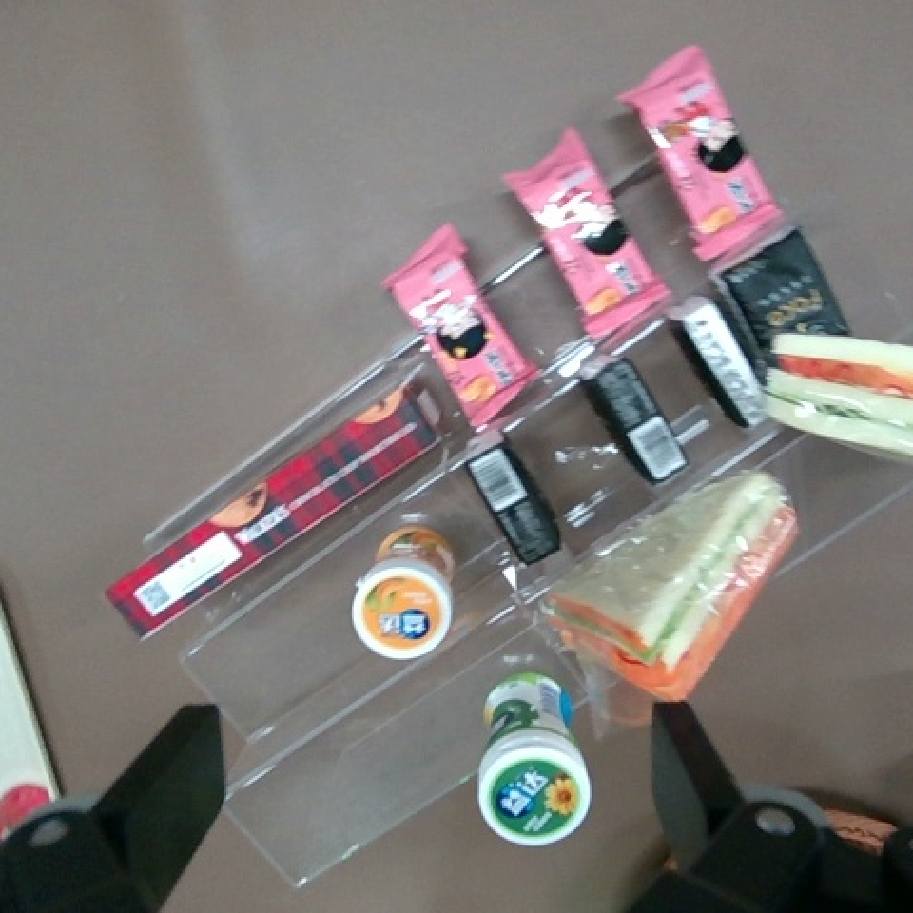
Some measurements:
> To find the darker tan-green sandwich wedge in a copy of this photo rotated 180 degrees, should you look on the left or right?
Left
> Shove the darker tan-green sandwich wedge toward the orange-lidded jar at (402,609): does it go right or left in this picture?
Left
